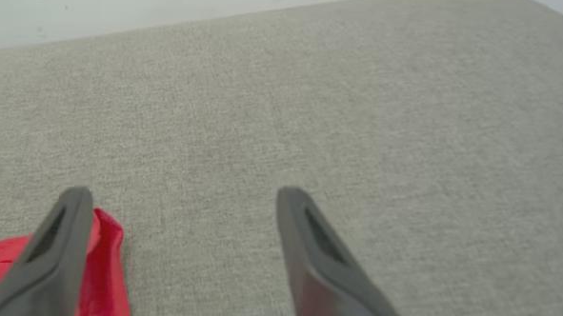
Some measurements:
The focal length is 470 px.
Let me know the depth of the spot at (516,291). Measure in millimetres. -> 190 mm.
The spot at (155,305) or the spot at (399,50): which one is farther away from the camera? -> The spot at (399,50).
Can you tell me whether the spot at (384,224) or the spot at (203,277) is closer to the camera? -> The spot at (203,277).
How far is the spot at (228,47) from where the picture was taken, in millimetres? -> 335 mm.
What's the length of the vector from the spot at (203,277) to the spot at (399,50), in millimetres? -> 213 mm.
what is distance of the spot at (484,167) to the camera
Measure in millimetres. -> 240 mm.
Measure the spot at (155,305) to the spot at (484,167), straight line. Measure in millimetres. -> 164 mm.
